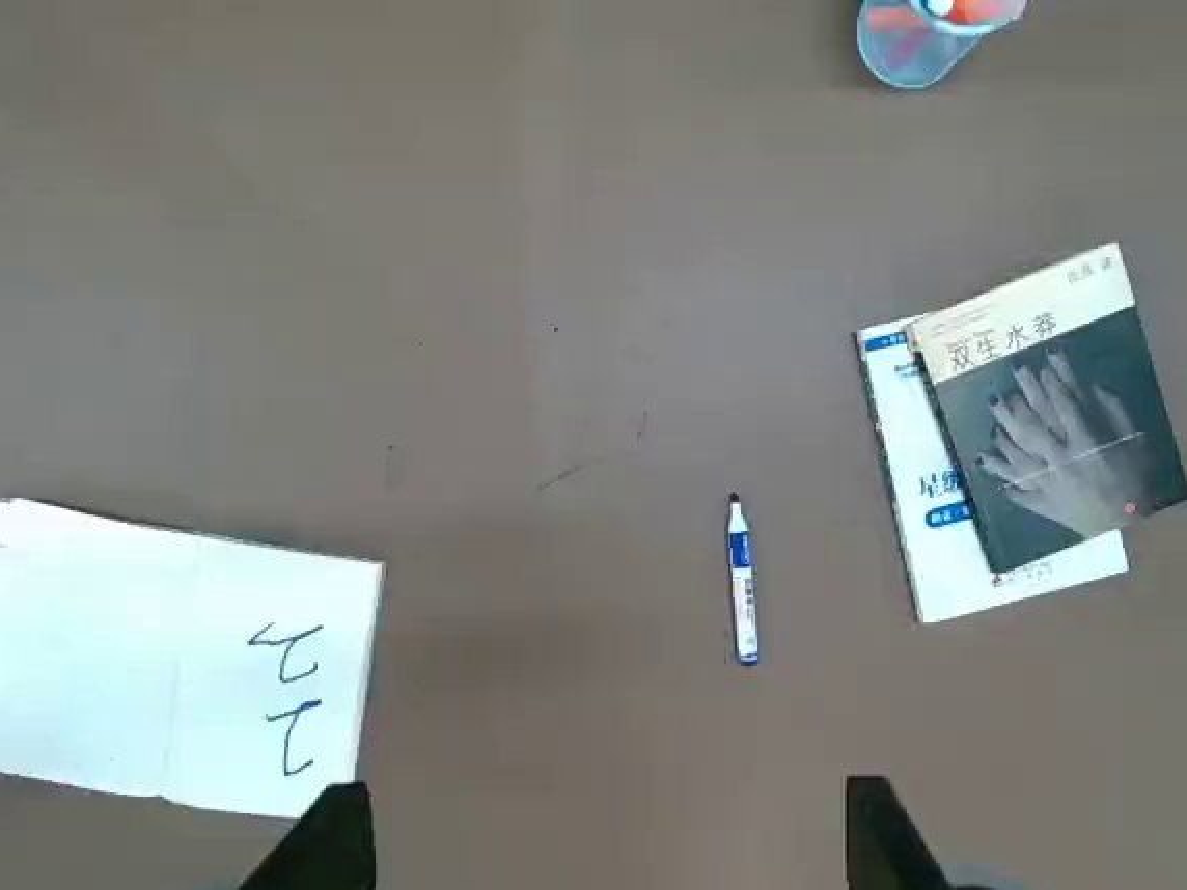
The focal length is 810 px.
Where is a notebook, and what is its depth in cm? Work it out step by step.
Pixel: (189, 669)
Opposite edges: (150, 794), (191, 534)
Apparent size = sqrt((191 - 150)**2 + (794 - 534)**2) = 263 px
Physical size ~ 20.9 cm
Depth = focal length * physical size / apparent size = 810 * 20.9 / 263 = 64.4 cm
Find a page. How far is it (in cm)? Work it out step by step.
Pixel: (277, 637)
Opposite edges: (254, 811), (290, 553)
Apparent size = sqrt((290 - 254)**2 + (811 - 553)**2) = 260 px
Physical size ~ 20.7 cm
Depth = focal length * physical size / apparent size = 810 * 20.7 / 260 = 64.5 cm
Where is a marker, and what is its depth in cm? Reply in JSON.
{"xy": [737, 534], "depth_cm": 62.8}
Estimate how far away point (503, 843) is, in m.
0.649
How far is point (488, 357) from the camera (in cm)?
61.2
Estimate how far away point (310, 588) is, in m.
0.614
